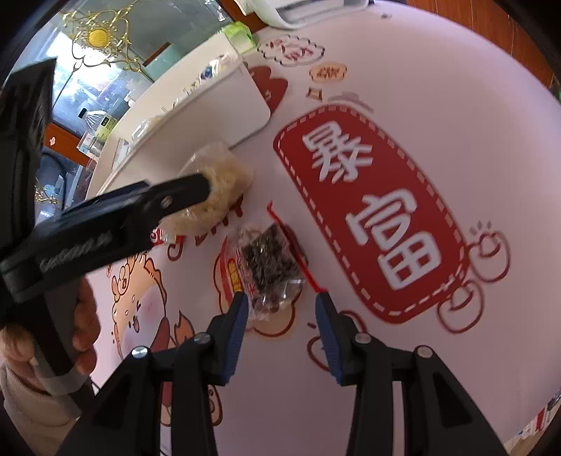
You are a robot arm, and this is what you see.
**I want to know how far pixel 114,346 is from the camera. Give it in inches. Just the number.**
9.7

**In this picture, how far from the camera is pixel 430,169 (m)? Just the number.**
0.134

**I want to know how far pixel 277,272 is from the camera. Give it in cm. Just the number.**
14.3

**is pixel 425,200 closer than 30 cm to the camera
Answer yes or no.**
Yes.

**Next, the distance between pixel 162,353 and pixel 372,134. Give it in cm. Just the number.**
21.4

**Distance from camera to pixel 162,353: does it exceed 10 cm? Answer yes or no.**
No.

